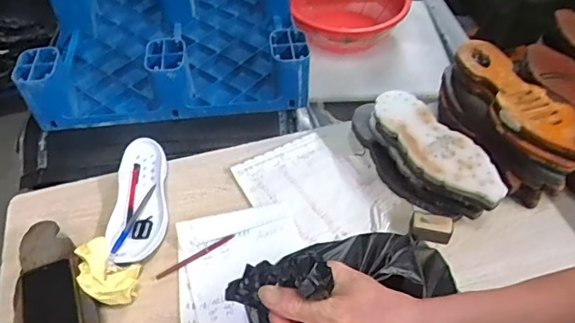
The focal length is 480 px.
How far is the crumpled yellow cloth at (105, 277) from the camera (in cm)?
73.9
